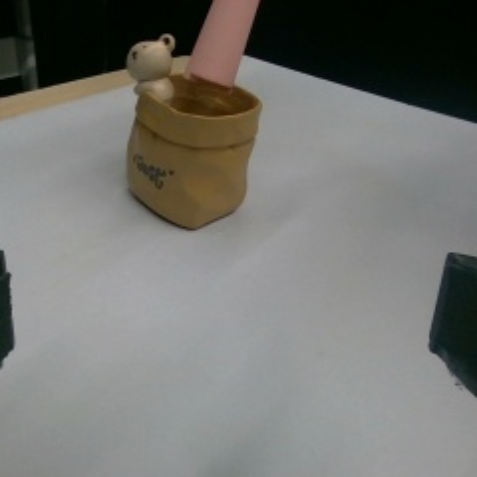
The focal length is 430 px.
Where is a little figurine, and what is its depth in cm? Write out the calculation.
Location: (150, 56)
Edge pixels: (128, 67), (169, 67)
Size in pixels = 169 - 128 = 41 px
Real size ~ 2.4 cm
Depth = focal length * real size / size in pixels = 430 * 2.4 / 41 = 25.2 cm
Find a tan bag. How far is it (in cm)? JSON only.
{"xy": [193, 134], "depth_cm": 24.2}
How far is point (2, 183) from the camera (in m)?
0.305
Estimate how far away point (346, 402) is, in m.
0.193
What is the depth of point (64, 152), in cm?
35.3
